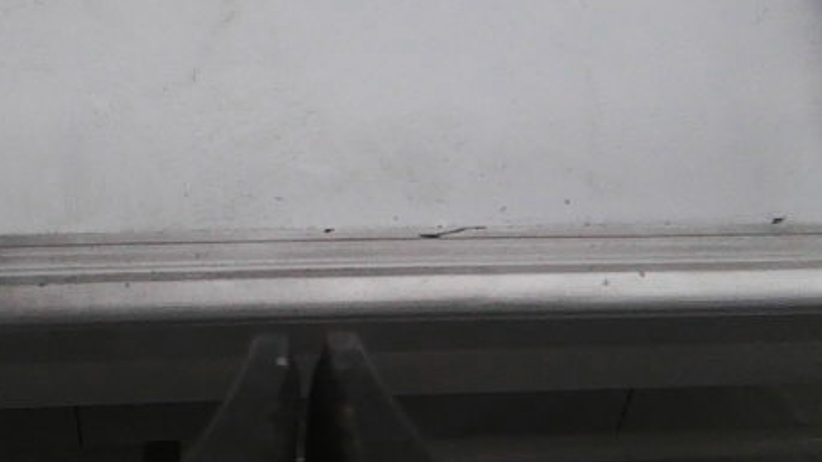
The approach-axis offset between the TCP and the rail at pixel (307, 283) is 3 in.
